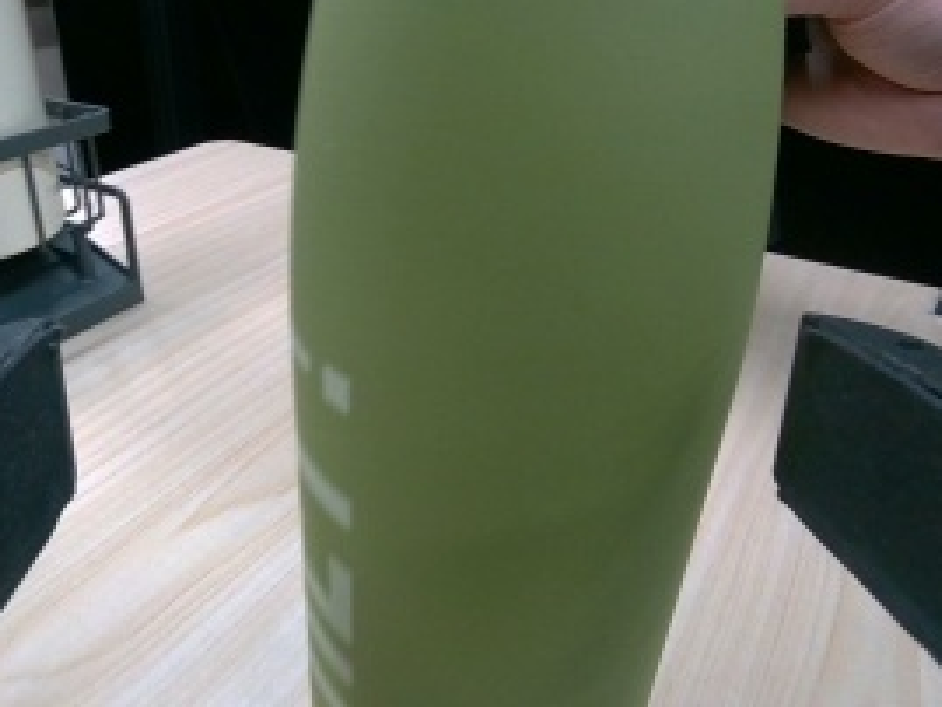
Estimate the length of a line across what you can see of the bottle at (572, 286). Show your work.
Real size ≈ 6.0 cm
Endpoints: (292, 286), (758, 286)
Size in pixels = 758 - 292 = 466 px
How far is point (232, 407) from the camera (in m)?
0.32
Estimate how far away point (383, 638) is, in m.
0.12
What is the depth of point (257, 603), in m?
0.23
